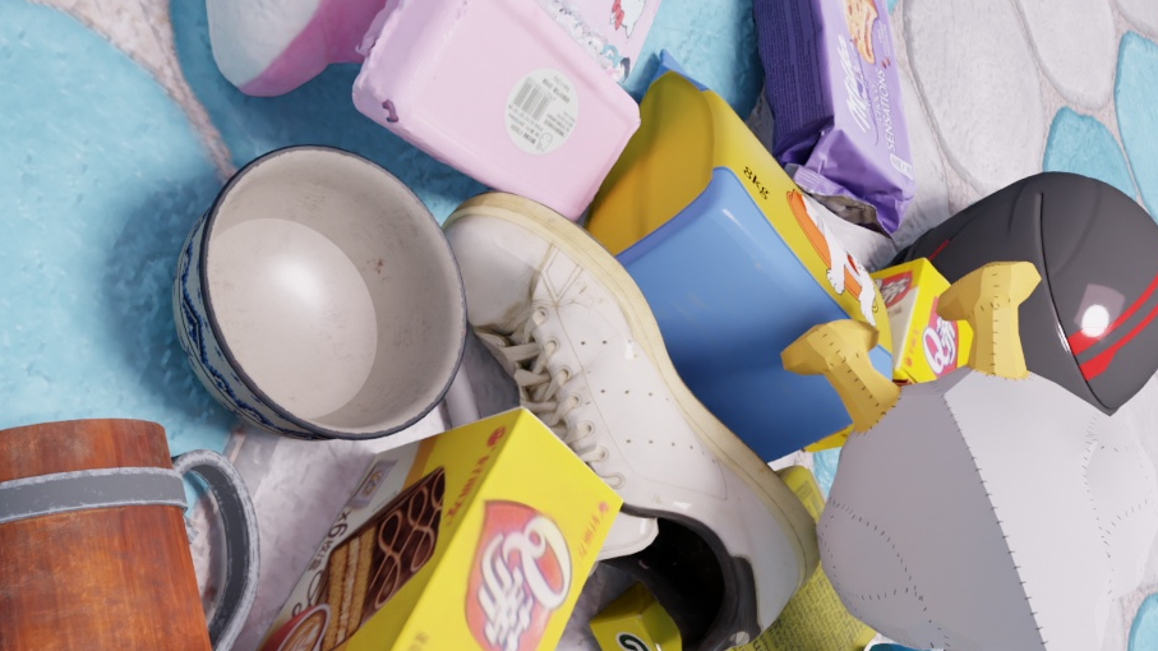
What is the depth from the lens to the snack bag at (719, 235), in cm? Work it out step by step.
Opposite edges: (644, 94), (891, 373)
Actual span across the line of sight: about 20.7 cm
Span in pixels = sqrt((891 - 644)^2 + (373 - 94)^2) = 373 px
Focal length: about 1170 px
Depth = focal length * actual span / span in pixels = 1170 * 20.7 / 373 = 64.9 cm
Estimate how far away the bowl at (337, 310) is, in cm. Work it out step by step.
Opposite edges: (172, 292), (464, 292)
Actual span across the line of sight: about 11.7 cm
Span in pixels = 464 - 172 = 292 px
Depth = focal length * actual span / span in pixels = 1170 * 11.7 / 292 = 46.9 cm
